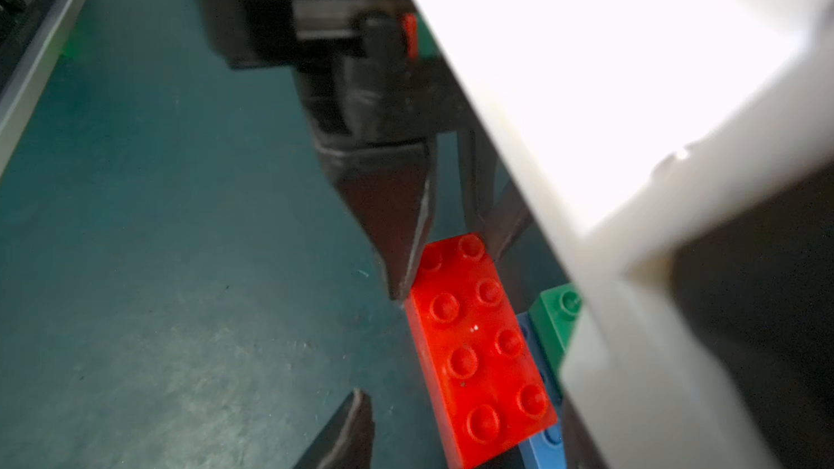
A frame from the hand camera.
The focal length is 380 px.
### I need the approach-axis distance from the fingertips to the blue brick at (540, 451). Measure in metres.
I'd say 0.02 metres.

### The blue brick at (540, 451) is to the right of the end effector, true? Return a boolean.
true

